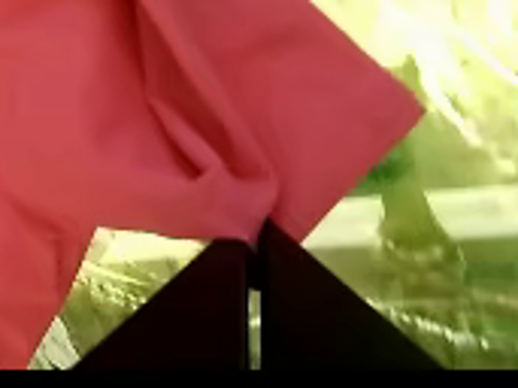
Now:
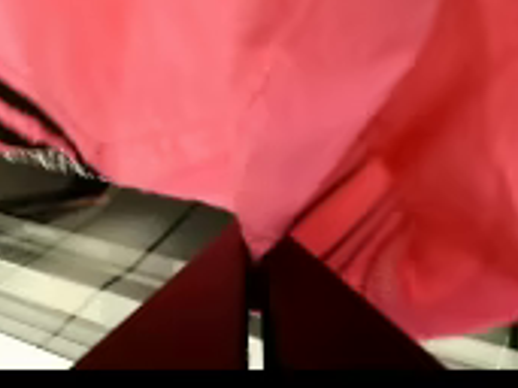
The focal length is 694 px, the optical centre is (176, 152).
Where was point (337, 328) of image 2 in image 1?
on the gripper
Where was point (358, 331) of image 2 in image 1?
on the gripper
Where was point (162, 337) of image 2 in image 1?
on the gripper
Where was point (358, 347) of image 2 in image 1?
on the gripper
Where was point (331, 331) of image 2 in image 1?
on the gripper
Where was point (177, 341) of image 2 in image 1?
on the gripper
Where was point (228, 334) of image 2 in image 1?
on the gripper
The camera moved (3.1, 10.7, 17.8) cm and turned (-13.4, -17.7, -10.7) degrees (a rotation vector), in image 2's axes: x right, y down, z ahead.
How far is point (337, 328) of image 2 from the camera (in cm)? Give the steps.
In image 1: it moves with the camera, so can't triangulate
Depth ≈ 10.9 cm
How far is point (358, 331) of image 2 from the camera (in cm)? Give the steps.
In image 1: it moves with the camera, so can't triangulate
Depth ≈ 10.8 cm
